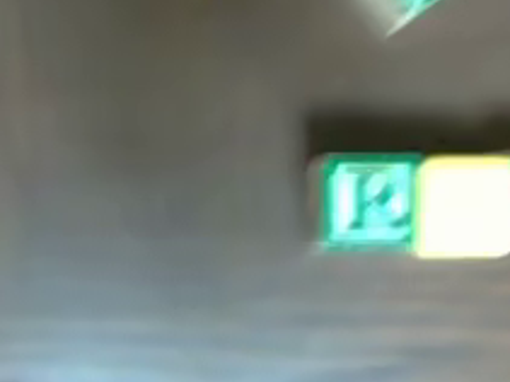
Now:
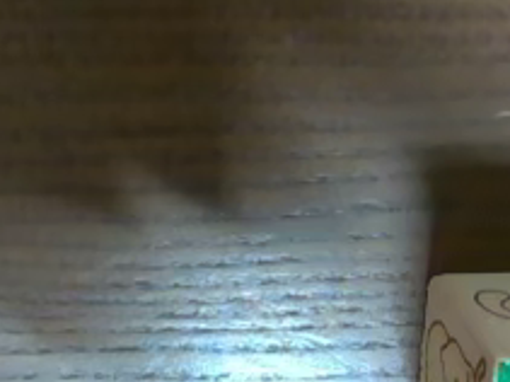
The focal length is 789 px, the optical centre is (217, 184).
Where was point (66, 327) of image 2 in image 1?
[138, 194]
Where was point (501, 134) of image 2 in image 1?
[336, 100]
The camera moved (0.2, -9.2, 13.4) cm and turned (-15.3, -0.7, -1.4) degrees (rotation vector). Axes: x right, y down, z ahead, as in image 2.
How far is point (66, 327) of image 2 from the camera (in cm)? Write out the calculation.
Same point in image 1: (138, 194)
Lens distortion: small
Without the rotation = (138, 194) rotated by (15.3, 0.7, 1.4) degrees = (148, -23)
Parallax in y = -23 - 327 = -350 px
Pixels from centre = -23 - 184 = -207 px
Depth = (focal length * move down - pixels from centre * move ahead) / parallax = (789 * (-9.2) - (-207) * 13.4) / (-350) = (-7258.8 - (-2773.8)) / (-350) = -4485 / (-350) = 12.8 cm
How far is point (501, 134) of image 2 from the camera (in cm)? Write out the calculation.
Same point in image 1: (336, 100)
Lens distortion: small
Without the rotation = (336, 100) rotated by (15.3, 0.7, 1.4) degrees = (359, -122)
Parallax in y = -122 - 134 = -256 px
Pixels from centre = -122 - 184 = -306 px
Depth = (focal length * move down - pixels from centre * move ahead) / parallax = (789 * (-9.2) - (-306) * 13.4) / (-256) = (-7258.8 - (-4100.4)) / (-256) = -3158.4 / (-256) = 12.3 cm
